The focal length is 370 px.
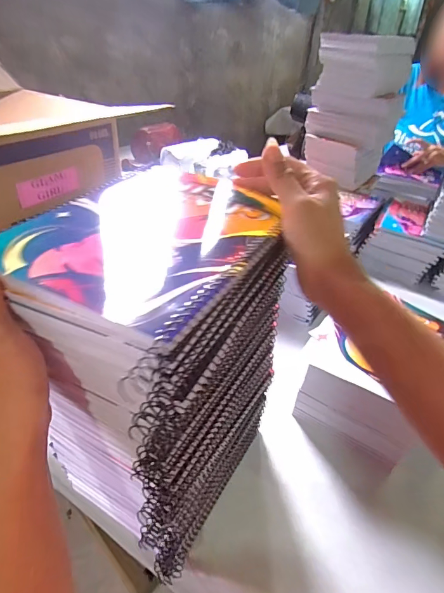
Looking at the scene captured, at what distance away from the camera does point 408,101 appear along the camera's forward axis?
1.238m

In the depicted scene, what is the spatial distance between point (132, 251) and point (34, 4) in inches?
56.00

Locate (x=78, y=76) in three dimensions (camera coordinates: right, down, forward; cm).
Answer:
(-52.8, -81.1, 137.7)

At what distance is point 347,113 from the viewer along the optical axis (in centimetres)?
92.7

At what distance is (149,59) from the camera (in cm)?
154.8

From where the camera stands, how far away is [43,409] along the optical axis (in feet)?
0.695

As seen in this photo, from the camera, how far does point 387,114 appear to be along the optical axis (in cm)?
91.6

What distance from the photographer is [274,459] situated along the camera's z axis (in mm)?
490

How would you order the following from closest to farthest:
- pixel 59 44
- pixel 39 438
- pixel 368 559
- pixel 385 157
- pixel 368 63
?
pixel 39 438, pixel 368 559, pixel 368 63, pixel 385 157, pixel 59 44

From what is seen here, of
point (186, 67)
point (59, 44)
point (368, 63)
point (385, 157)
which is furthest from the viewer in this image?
point (186, 67)

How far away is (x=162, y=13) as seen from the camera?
1481mm

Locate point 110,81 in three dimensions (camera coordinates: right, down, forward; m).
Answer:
(-0.435, -0.834, 1.449)

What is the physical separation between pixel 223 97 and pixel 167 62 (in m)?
0.421

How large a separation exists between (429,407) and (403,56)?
3.063 feet

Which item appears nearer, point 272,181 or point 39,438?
point 39,438

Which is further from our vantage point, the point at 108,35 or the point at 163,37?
the point at 163,37

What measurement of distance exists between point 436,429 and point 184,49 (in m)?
1.873

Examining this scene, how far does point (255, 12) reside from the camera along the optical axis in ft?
6.444

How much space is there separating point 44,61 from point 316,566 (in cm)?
157.8

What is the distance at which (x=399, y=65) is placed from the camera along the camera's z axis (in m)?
0.880

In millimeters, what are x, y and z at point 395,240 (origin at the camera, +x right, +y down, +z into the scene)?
(387, -124, 832)

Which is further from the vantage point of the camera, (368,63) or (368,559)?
(368,63)

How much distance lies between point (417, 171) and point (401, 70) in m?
0.328
